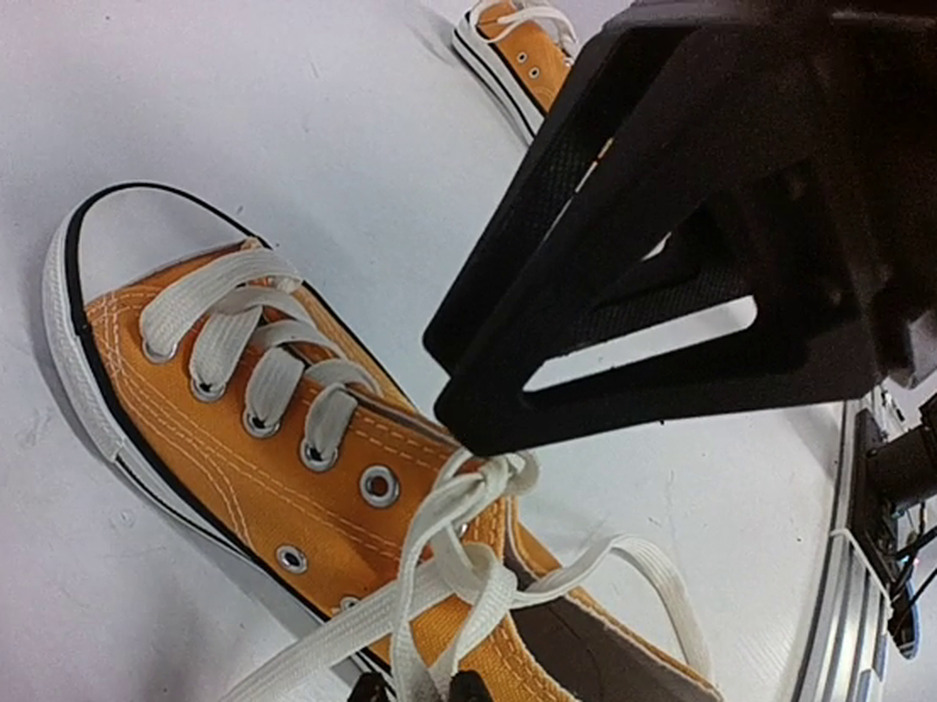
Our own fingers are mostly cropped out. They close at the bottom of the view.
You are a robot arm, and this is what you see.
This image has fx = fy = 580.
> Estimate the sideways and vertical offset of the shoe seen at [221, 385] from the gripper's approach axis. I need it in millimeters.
left by 51 mm, up by 30 mm
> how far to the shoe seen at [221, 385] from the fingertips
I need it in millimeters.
86 mm
